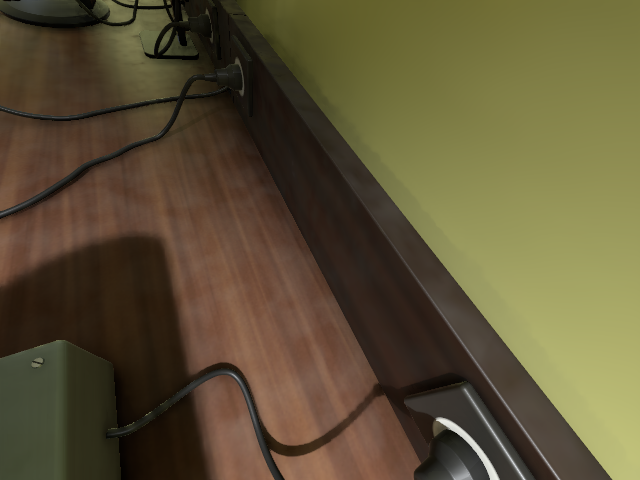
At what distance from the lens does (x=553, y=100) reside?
0.148 m

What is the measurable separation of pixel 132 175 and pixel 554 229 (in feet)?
1.544

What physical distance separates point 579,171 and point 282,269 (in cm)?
27.9

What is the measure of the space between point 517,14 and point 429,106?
7.2 centimetres

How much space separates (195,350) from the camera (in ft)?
0.864

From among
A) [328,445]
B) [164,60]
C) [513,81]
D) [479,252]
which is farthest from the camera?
[164,60]

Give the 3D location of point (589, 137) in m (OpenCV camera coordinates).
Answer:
(0.142, -0.054, 0.139)

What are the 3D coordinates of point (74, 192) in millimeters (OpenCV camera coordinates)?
(-317, -61, 341)

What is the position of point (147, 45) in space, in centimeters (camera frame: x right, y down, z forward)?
(-37.9, -42.7, 58.0)

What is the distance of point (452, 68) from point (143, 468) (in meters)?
0.386

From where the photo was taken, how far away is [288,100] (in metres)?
0.301

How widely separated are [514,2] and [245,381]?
0.347 metres

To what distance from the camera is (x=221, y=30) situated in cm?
47.4

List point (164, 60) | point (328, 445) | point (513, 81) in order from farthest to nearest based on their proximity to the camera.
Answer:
point (164, 60)
point (328, 445)
point (513, 81)

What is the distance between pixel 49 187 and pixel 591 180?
0.517m

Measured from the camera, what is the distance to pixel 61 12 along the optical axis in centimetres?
57.5

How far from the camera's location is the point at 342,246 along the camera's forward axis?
27.4cm

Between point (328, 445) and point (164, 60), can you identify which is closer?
point (328, 445)

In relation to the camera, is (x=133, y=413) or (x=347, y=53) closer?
(x=133, y=413)

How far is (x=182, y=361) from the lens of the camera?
25.6cm

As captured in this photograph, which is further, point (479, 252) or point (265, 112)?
point (265, 112)

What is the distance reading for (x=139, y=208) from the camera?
0.346m

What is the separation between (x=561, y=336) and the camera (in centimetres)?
17.4
